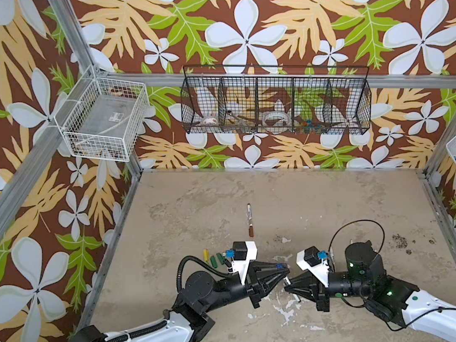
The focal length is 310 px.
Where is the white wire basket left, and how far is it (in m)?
(104, 119), 0.869 m
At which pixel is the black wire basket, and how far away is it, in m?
(258, 99), 0.983 m
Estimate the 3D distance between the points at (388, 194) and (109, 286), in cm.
100.7
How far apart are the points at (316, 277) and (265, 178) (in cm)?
61.9
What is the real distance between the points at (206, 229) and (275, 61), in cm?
58.3
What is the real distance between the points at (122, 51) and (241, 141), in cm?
47.0
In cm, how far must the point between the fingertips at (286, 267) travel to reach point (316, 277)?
7.7
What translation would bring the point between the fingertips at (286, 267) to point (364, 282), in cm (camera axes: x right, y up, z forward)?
15.2, -1.2, -8.3
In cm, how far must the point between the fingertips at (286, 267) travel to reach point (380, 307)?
21.1
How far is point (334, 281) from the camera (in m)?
0.670
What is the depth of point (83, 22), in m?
0.835
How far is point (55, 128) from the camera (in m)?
0.740
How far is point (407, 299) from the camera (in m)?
0.579
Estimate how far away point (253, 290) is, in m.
0.636
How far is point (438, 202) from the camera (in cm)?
118.4
